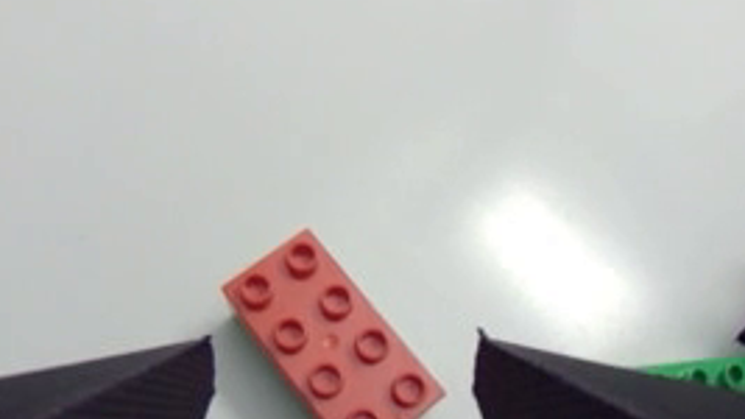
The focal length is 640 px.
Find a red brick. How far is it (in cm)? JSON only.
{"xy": [333, 344], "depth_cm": 17.2}
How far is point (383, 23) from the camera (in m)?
0.260
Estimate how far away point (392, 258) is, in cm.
21.2
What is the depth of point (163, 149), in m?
0.227
